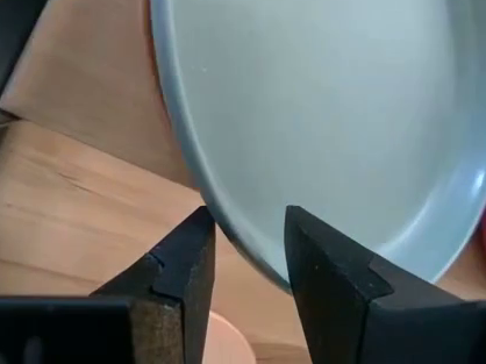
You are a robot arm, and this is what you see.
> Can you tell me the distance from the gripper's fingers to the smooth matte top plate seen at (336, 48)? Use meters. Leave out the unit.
0.084
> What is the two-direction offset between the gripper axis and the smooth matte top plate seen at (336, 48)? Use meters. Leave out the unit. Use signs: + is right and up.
(0.036, 0.045)
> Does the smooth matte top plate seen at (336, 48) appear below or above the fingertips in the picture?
above
